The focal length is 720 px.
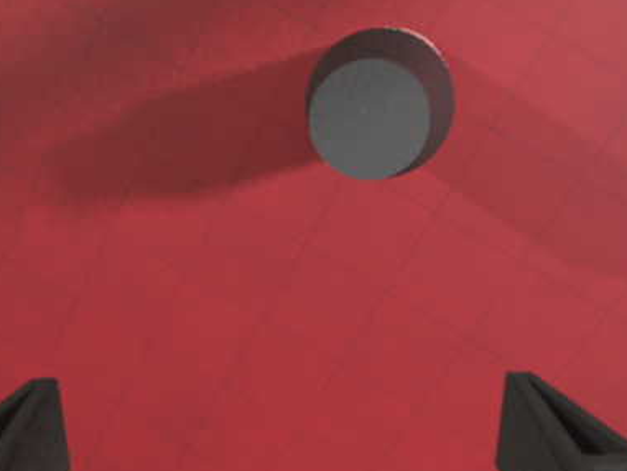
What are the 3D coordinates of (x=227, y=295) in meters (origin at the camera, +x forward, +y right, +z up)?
(0.345, -0.041, -0.029)

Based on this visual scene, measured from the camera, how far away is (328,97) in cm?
18.1

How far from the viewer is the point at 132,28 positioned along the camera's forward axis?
12.48 inches

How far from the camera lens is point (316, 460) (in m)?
0.362

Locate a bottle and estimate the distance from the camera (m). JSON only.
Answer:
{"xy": [379, 104], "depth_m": 0.179}

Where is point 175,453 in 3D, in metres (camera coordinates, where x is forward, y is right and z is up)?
(0.373, -0.073, -0.114)

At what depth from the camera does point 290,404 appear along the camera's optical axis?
1.166ft

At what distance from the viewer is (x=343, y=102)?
181mm

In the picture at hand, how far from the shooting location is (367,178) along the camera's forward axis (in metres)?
0.185

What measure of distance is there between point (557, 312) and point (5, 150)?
0.267 m

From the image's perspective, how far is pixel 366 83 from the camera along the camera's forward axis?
0.178 m

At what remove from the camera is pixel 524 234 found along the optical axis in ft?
1.037
